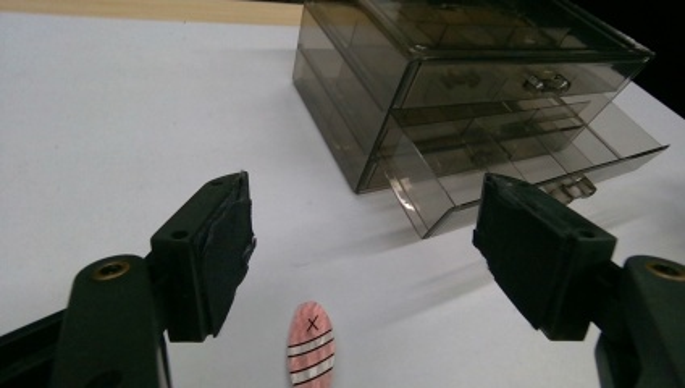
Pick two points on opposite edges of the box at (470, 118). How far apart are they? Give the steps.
Real size: about 25.7 cm
Opposite edges: (314, 118), (629, 118)
Apparent size = 629 - 314 = 315 px
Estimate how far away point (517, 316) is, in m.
0.212
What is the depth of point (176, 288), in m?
0.071
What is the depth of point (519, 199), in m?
0.087
